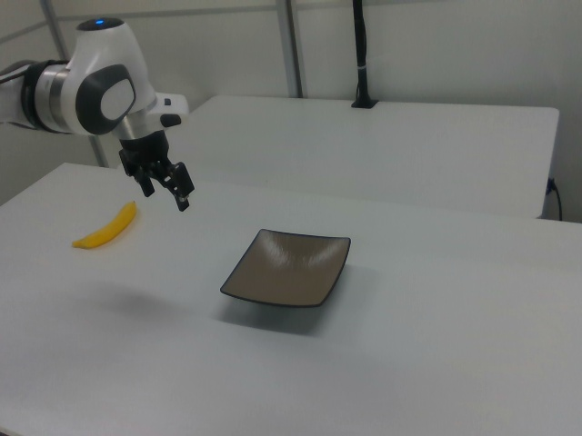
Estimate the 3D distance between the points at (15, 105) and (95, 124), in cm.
11.8
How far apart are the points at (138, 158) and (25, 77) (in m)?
0.21
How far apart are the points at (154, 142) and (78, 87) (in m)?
0.19
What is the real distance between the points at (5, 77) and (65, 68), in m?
0.09
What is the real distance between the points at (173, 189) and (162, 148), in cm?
7.7
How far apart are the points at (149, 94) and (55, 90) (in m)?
0.15
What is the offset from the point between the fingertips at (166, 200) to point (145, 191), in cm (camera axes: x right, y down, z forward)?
-4.3, -1.7, 0.6
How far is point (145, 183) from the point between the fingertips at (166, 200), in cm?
5.1
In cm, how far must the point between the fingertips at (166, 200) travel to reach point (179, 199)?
5.8
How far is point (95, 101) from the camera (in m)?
0.76
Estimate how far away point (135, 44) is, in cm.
82.9
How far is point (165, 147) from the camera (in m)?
0.94
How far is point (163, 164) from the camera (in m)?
0.95
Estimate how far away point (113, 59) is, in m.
0.79
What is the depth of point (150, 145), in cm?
91.6
